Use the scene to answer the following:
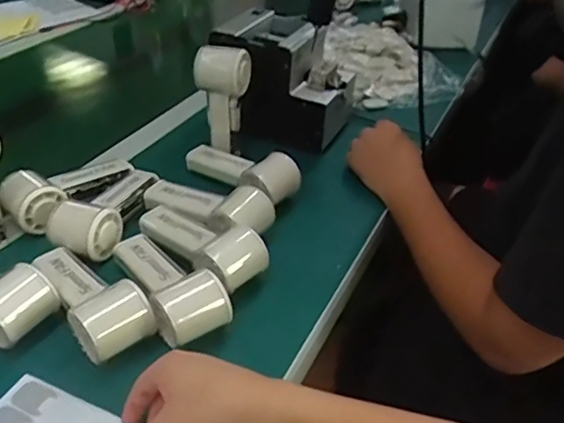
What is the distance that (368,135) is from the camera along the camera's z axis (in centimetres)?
76.3

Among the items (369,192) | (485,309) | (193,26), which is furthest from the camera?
(193,26)

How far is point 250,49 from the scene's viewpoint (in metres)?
0.742

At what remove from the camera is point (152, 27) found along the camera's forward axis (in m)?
1.481

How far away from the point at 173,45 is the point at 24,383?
121.5 centimetres

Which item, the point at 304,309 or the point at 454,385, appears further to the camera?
the point at 454,385

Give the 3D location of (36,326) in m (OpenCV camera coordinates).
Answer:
(-0.225, 0.106, 0.521)

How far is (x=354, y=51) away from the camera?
3.461ft

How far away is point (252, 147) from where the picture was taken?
81.3 centimetres

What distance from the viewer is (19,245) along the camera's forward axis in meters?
0.633

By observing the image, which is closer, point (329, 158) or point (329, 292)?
point (329, 292)

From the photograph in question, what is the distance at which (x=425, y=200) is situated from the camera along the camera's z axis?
2.155 feet

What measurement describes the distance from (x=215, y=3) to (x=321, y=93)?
1.464 m

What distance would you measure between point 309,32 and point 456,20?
1.449 ft

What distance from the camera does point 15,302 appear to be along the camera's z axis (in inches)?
19.44

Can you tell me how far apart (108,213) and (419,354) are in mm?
453

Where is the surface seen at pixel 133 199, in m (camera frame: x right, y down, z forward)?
(-0.175, -0.014, 0.670)

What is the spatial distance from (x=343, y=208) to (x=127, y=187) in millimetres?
266

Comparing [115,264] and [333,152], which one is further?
[333,152]

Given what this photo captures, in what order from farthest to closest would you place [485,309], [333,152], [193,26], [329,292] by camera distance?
[193,26] → [333,152] → [329,292] → [485,309]

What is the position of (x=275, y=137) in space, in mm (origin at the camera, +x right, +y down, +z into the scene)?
(-9, -104, 797)

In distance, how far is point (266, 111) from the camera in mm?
782

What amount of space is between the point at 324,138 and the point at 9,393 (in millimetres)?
514
